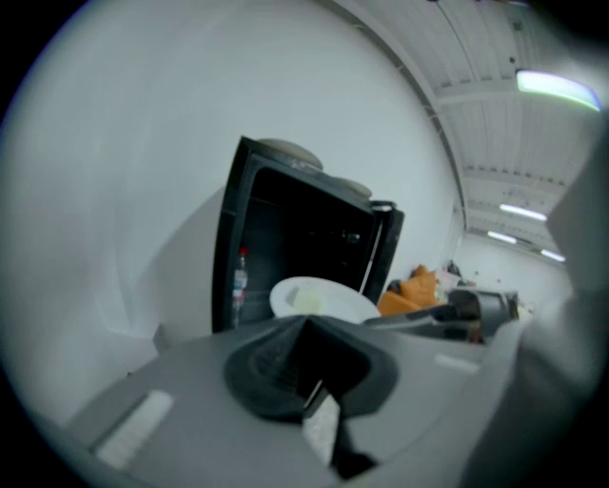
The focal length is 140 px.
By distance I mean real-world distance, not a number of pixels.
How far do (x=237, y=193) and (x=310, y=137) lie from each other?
581mm

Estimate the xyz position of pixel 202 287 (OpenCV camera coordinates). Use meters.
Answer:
(-0.425, 0.175, 0.499)

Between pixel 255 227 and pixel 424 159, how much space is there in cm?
179.0

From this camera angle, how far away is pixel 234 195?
7.16 inches

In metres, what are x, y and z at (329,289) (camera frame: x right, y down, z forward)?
(0.039, 0.075, 0.232)

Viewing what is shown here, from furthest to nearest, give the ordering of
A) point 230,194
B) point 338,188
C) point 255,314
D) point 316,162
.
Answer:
point 255,314
point 338,188
point 316,162
point 230,194

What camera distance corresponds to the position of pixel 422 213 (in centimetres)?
129.0

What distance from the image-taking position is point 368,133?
71.8 centimetres

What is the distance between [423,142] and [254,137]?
5.675 ft

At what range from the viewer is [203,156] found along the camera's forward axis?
399mm

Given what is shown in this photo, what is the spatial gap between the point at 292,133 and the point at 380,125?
69.0 cm

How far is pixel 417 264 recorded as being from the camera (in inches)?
59.34

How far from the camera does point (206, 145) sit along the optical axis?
0.390 meters

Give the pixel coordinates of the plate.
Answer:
(320, 297)

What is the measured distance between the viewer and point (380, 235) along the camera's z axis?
1.203 feet

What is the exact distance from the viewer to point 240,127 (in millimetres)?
425

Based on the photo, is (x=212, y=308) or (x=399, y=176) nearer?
(x=212, y=308)

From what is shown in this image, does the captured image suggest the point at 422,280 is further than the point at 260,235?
Yes
